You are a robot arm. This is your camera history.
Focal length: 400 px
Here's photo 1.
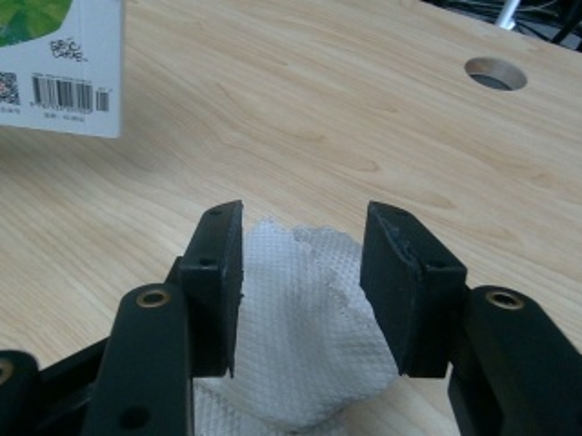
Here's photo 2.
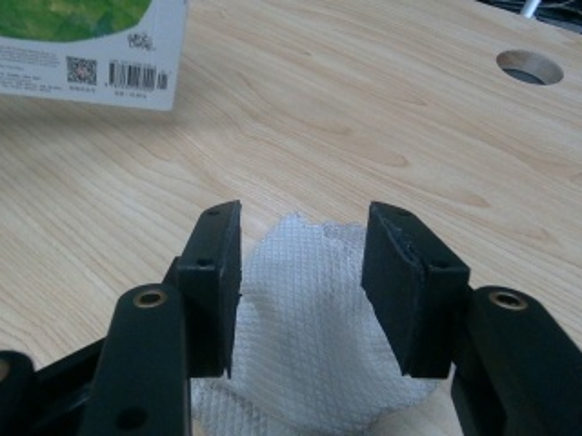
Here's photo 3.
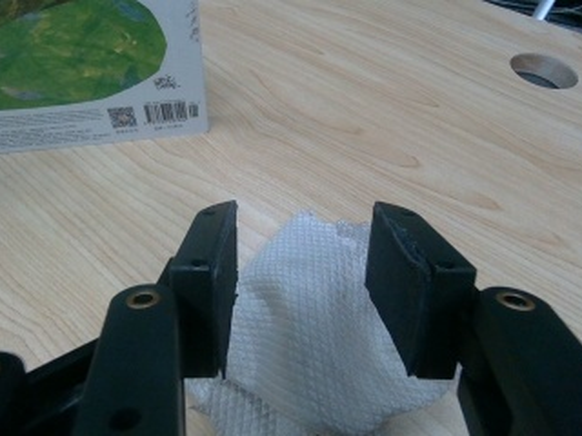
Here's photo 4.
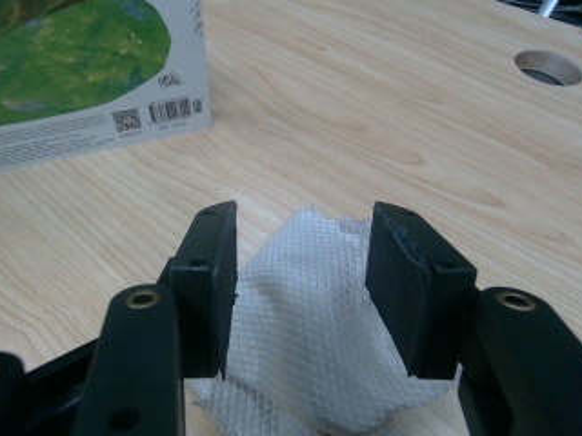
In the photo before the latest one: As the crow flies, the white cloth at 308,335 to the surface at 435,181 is 0.144 metres.
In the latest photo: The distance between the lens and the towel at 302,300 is 0.141 metres.
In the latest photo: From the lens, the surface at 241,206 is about 0.211 metres away.
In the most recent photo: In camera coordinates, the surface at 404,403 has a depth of 0.125 metres.
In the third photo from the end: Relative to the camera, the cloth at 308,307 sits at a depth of 0.140 metres.
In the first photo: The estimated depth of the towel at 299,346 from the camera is 0.142 metres.
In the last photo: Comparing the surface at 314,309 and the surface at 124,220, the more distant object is the surface at 124,220.
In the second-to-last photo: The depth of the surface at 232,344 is 0.154 metres.
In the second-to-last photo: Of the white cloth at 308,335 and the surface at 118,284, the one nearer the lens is the white cloth at 308,335.
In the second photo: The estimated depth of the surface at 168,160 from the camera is 0.231 metres.
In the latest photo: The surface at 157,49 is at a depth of 0.202 metres.
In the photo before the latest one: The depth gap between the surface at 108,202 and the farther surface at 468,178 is 0.035 metres.
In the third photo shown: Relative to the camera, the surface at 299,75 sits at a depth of 0.292 metres.
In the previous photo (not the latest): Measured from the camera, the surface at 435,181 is 0.238 metres away.
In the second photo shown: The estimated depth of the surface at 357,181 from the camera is 0.234 metres.
